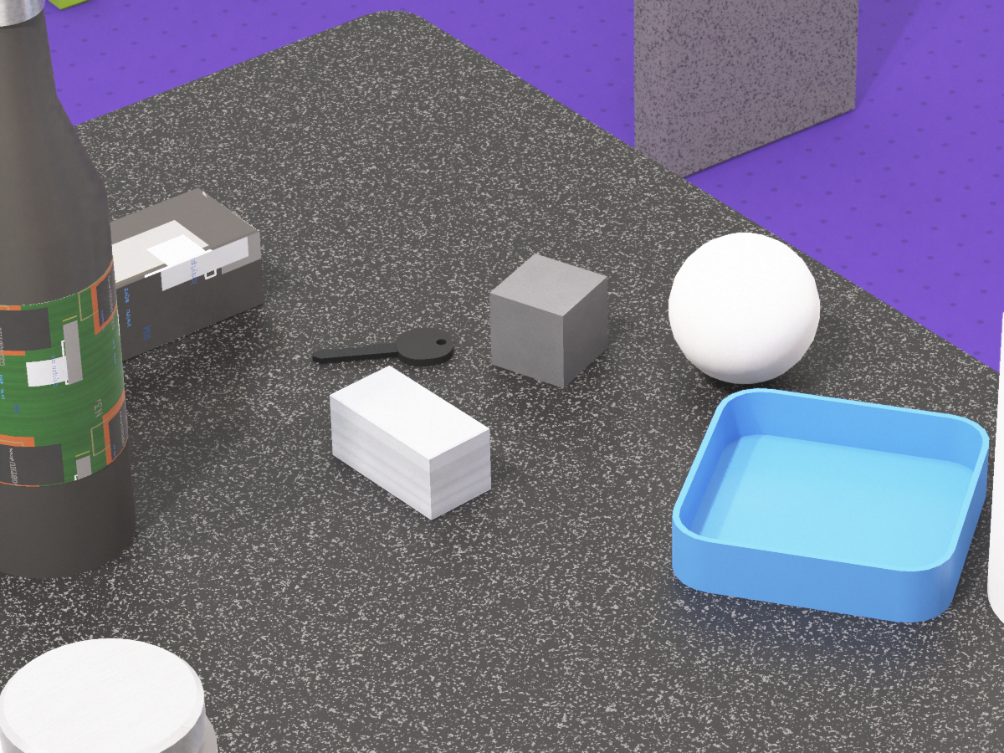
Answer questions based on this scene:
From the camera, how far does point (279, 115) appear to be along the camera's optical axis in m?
1.69

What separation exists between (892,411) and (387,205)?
0.873 ft

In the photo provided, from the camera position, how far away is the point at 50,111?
1.34m

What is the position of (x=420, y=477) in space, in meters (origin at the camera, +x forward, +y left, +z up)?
(1.440, 0.029, -0.036)

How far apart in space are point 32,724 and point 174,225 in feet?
1.38

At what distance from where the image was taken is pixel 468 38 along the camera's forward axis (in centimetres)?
299.8

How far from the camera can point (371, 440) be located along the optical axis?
145.7 cm

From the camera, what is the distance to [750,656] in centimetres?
137.6

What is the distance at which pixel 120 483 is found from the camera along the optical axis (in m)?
1.42

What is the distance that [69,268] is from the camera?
1357 mm

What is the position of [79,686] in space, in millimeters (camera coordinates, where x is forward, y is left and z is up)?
(1179, 124, -91)

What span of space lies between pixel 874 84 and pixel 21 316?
5.372 feet

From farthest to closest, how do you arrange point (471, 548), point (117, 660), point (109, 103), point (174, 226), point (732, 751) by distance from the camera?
point (109, 103)
point (174, 226)
point (471, 548)
point (732, 751)
point (117, 660)

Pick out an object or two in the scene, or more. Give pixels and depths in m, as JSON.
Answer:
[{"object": "ball", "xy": [744, 308], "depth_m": 1.479}, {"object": "tray", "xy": [831, 504], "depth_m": 1.444}]

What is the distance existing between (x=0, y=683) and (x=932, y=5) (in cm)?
176.9

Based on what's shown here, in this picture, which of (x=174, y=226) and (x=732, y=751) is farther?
(x=174, y=226)

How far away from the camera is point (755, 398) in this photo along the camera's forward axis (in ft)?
4.83

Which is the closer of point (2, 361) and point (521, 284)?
point (2, 361)
